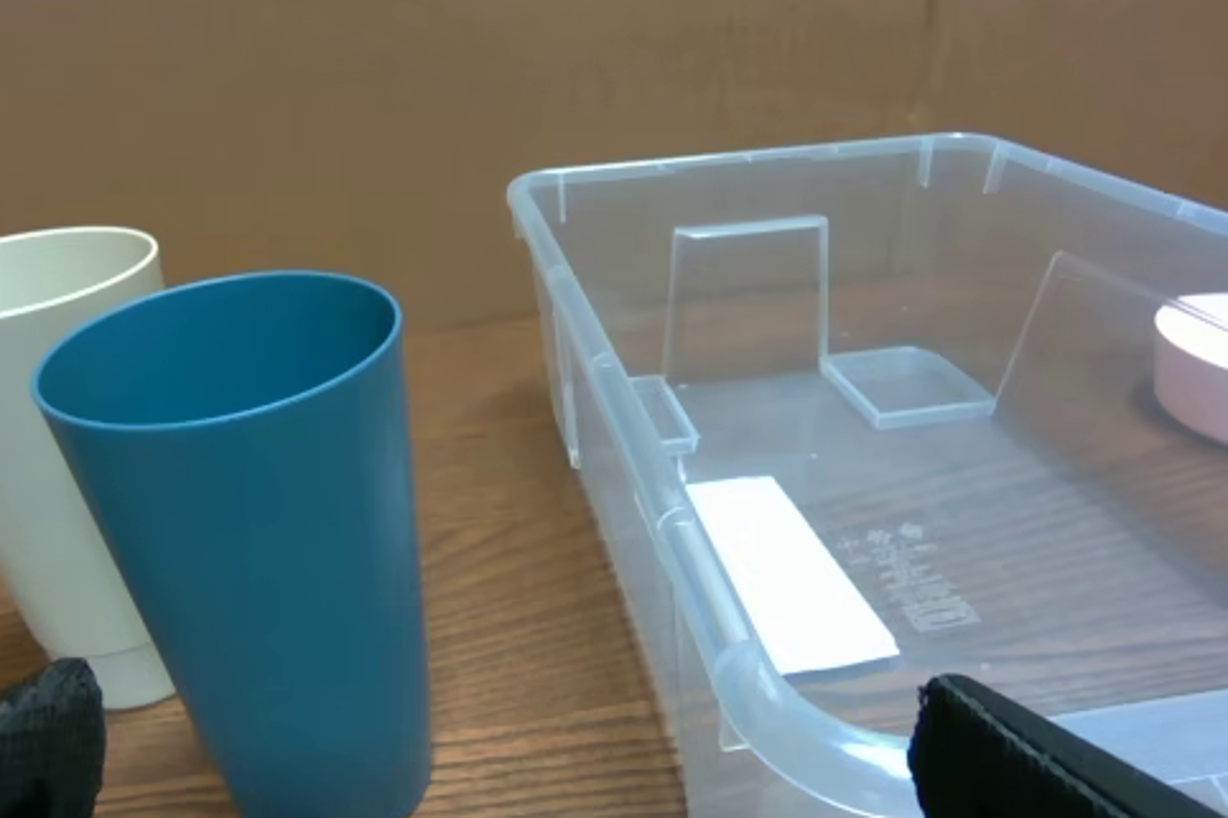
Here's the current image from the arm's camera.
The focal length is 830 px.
I need the container at [910, 498] at the dark cup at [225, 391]. Do I move it left or right in the picture? Return JSON.
=> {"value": "left"}
With the camera as the reference point, is the container at [910, 498] closer or farther than the dark cup? Return JSON.
=> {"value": "farther"}
If the fingers spread to 33 mm, is the dark cup too wide for them? Return JSON.
=> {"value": true}
